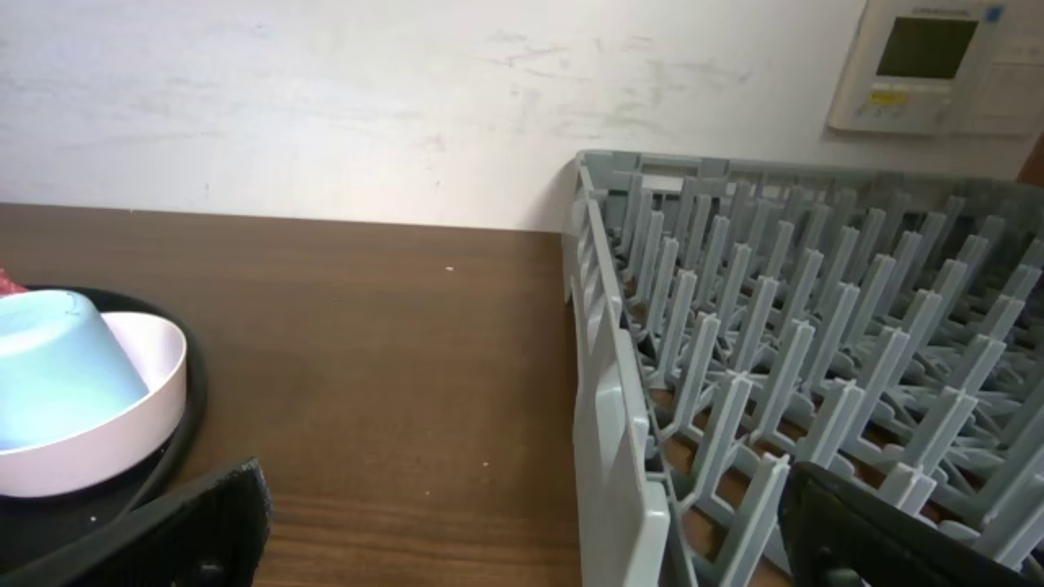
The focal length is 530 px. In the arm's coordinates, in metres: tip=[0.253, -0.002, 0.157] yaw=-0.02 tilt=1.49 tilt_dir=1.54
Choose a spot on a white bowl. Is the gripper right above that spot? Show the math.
White bowl: at (56, 467)
Where the gripper would land: below the picture
Error right in the picture ≈ -0.222 m
Error up in the picture ≈ 0.118 m
Picture right, in the arm's axes = (cos(yaw), sin(yaw)) = (cos(-0.02), sin(-0.02)) = (1.000, -0.020)
Picture up, in the arm's axes = (-sin(yaw), cos(yaw)) = (0.020, 1.000)
Move = error right * picture right + error up * picture up = -0.222 * (1.000, -0.020) + 0.118 * (0.020, 1.000) = (-0.220, 0.122) m
New position = tip + move = (0.253, -0.002) + (-0.220, 0.122) = (0.033, 0.120) m
Distance to move = sqrt((-0.220)^2 + 0.122^2) = 0.252 m
Lined up (within 0.02 m)? 0.252 >= 0.02, so no
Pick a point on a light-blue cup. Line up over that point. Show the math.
Light-blue cup: at (70, 380)
Where the gripper would land: below the picture
Error right in the picture ≈ -0.221 m
Error up in the picture ≈ 0.143 m
Picture right, in the arm's axes = (cos(yaw), sin(yaw)) = (cos(-0.02), sin(-0.02)) = (1.000, -0.020)
Picture up, in the arm's axes = (-sin(yaw), cos(yaw)) = (0.020, 1.000)
Move = error right * picture right + error up * picture up = -0.221 * (1.000, -0.020) + 0.143 * (0.020, 1.000) = (-0.218, 0.147) m
New position = tip + move = (0.253, -0.002) + (-0.218, 0.147) = (0.035, 0.145) m
Distance to move = sqrt((-0.218)^2 + 0.147^2) = 0.263 m
Lined up to begin with (within 0.02 m)? 0.263 >= 0.02, so no
